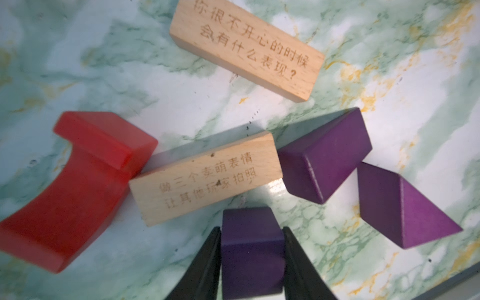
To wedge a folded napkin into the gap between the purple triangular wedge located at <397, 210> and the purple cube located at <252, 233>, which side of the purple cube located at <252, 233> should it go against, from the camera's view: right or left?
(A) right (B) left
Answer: (A)
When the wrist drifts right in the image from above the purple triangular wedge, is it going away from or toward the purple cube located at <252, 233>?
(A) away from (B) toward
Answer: (A)
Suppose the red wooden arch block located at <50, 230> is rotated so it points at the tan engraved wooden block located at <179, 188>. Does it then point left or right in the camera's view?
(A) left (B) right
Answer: (B)
